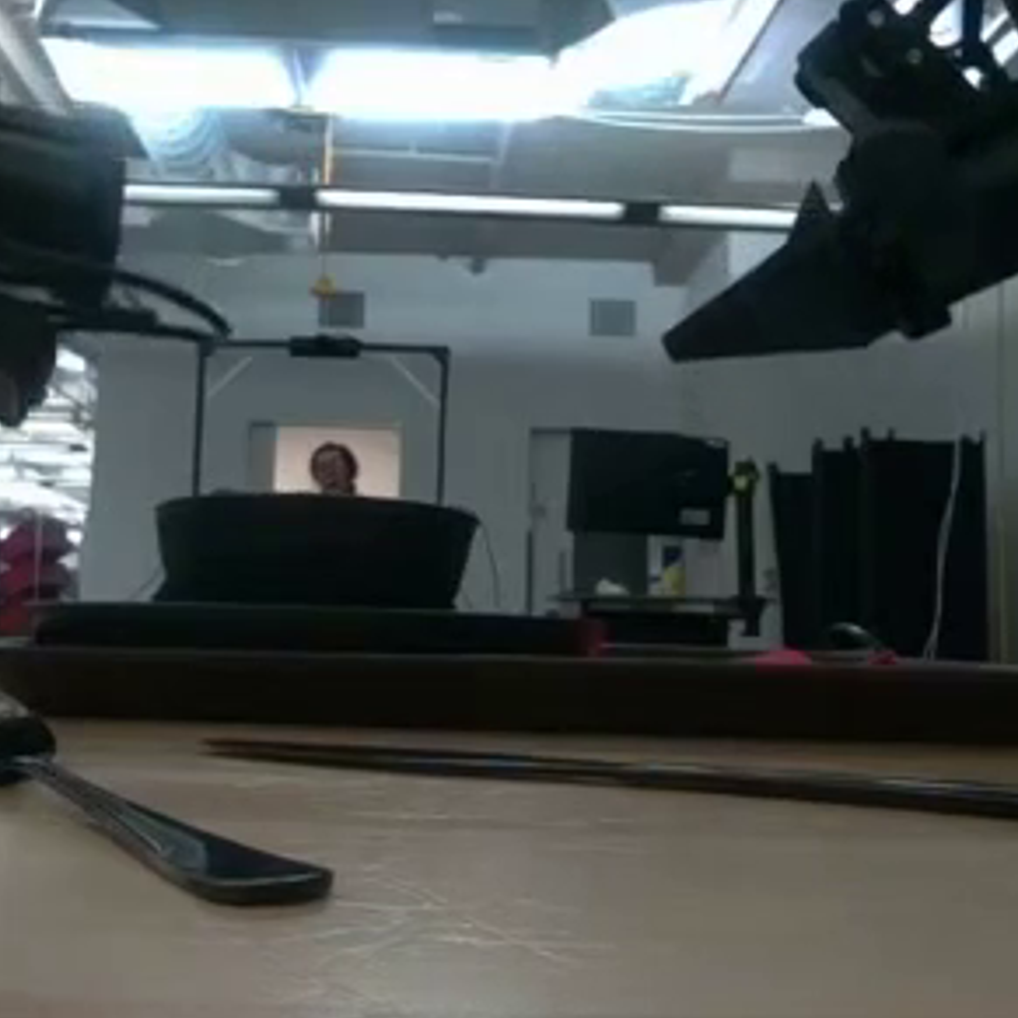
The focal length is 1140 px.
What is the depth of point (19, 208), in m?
0.47
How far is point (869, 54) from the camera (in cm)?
37.7
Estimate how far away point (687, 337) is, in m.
0.44
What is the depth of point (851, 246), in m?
0.39
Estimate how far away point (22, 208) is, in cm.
46.9
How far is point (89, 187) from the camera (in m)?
0.48
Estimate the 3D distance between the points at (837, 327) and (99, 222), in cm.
29.8
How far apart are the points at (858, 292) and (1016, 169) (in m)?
0.06
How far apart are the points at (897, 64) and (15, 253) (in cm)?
34.5
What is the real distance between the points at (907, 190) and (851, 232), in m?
0.06
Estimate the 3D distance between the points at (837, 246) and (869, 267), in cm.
1.3
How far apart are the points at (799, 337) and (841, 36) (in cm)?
10.3
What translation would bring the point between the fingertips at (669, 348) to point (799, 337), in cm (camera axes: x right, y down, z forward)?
4.0, 0.1, -3.1
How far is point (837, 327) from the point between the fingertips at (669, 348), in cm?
6.5
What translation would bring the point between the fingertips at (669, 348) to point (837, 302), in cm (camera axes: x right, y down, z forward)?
5.2, -1.1, -3.6
